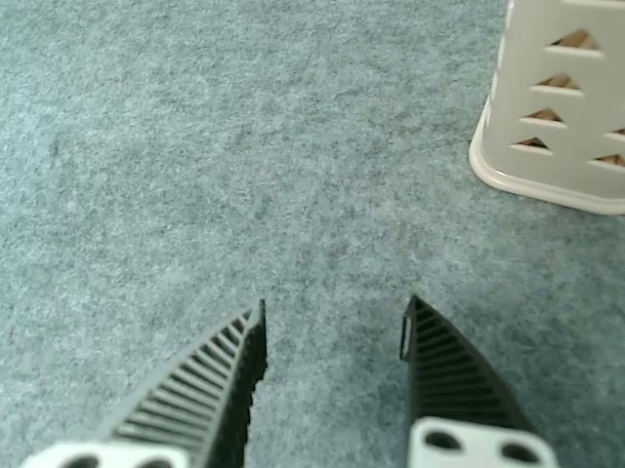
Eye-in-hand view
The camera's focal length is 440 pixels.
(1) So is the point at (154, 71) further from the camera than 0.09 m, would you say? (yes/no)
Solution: Yes
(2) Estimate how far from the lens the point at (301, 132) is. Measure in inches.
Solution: Measured from the camera, the point at (301, 132) is 7.2 in away.
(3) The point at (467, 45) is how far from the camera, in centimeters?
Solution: The estimated depth of the point at (467, 45) from the camera is 18.5 cm.
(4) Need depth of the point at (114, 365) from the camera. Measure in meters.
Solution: Looking through the camera, the point at (114, 365) is about 0.165 m away.
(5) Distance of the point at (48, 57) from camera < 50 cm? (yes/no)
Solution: Yes
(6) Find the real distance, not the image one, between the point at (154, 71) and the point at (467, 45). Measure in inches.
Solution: The direct distance between the point at (154, 71) and the point at (467, 45) works out to 5.5 in.
